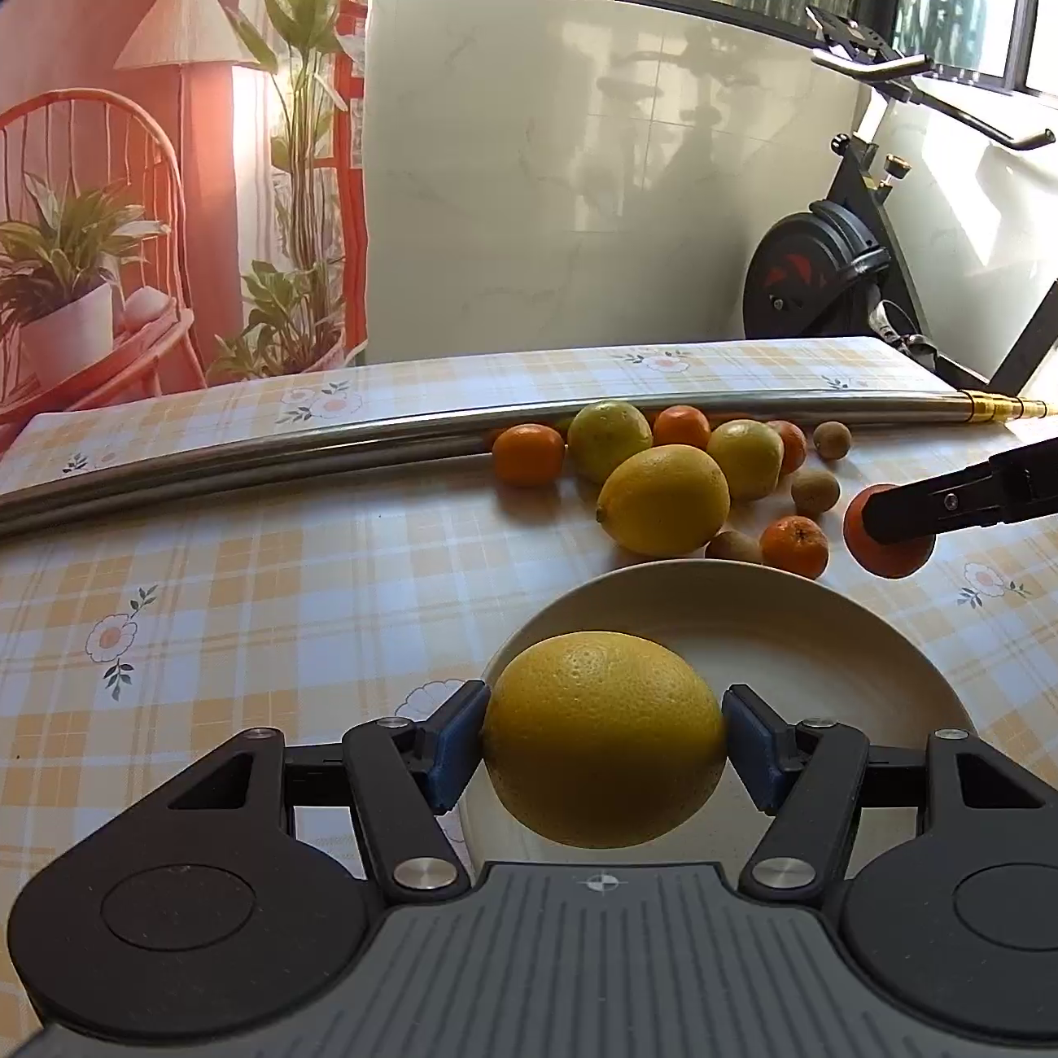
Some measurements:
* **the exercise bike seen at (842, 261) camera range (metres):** 1.12
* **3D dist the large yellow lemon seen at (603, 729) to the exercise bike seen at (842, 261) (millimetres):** 1297
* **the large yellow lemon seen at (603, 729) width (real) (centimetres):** 5
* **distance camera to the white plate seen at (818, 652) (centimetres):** 26
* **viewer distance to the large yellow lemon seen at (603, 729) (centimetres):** 12
